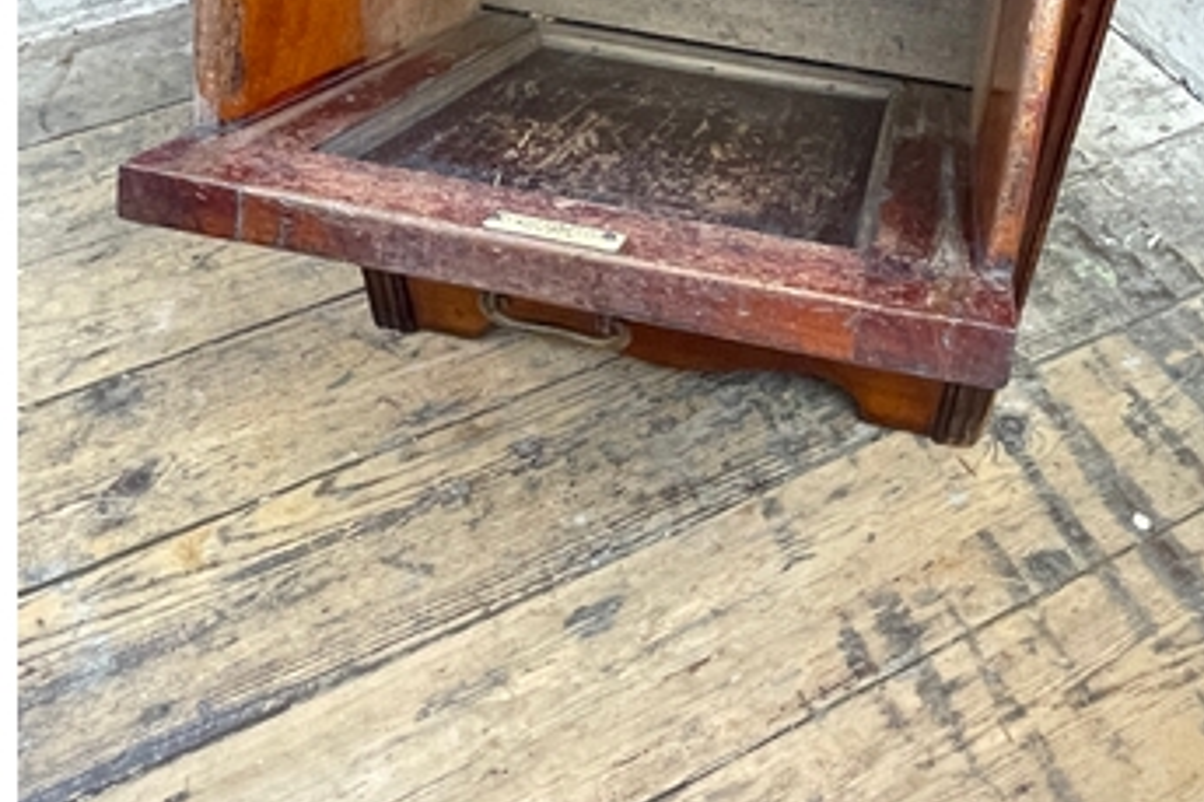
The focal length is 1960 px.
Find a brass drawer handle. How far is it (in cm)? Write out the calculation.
Position in the image: (565, 334)
Opposite edges: (481, 309), (624, 341)
Size in pixels = √((624 - 481)² + (341 - 309)²) = 147 px
Real size ≈ 7.3 cm
Depth = focal length · real size / size in pixels = 1960 · 7.3 / 147 = 97.3 cm
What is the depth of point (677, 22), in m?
1.030
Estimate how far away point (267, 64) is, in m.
0.816
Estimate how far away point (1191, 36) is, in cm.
122.1
